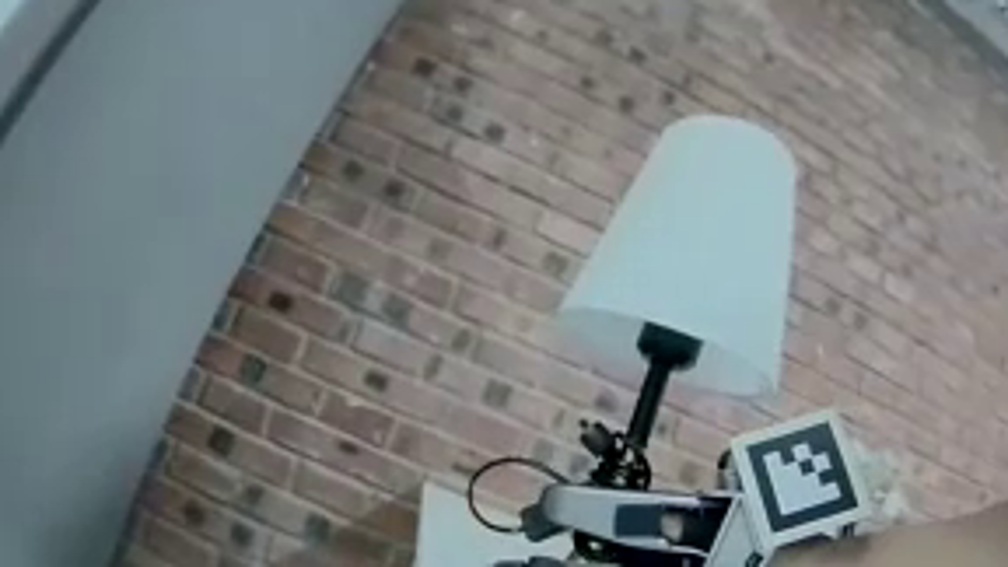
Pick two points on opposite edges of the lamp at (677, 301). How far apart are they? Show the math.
True span: about 13.6 cm
Edge pixels: (569, 294), (786, 309)
Span in the image = sqrt((786 - 569)^2 + (309 - 294)^2) = 218 px
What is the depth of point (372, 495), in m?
0.753
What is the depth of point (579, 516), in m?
0.327
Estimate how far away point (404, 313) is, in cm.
80.6
